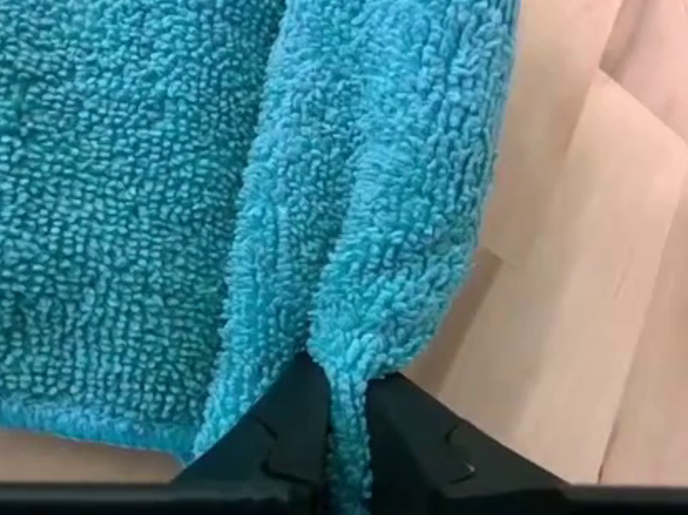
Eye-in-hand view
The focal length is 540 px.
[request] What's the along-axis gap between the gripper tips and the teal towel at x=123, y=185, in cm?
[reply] Approx. 0.9 cm.
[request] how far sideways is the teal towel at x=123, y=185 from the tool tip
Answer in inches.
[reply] Left: 1.7 in.
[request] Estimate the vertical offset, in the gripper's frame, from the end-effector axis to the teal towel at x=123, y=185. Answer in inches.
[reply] Up: 1.5 in.
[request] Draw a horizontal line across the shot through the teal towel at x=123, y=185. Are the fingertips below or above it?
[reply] Below.
